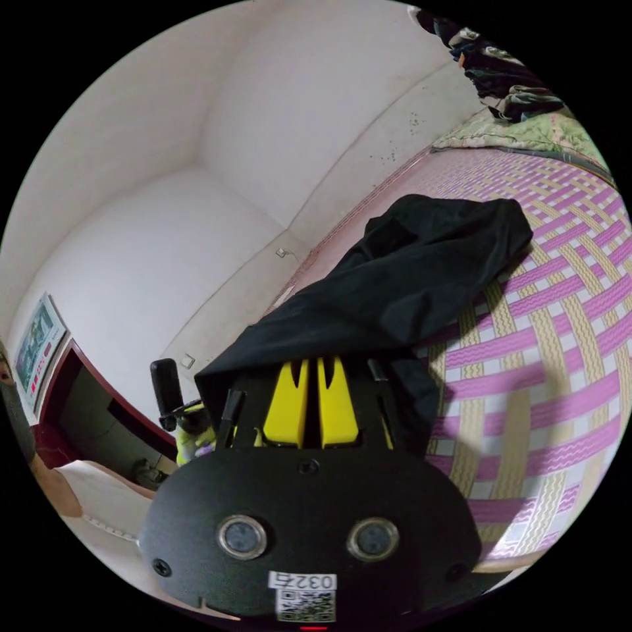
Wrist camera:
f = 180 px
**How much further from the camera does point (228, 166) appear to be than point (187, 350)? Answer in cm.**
approximately 36 centimeters

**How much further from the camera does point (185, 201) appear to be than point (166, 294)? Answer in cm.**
approximately 25 centimeters

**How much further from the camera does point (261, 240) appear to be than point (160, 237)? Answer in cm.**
approximately 63 centimeters

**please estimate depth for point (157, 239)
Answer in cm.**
approximately 136 centimeters

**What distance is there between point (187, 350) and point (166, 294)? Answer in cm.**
approximately 55 centimeters

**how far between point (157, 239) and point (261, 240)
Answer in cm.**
approximately 118 centimeters

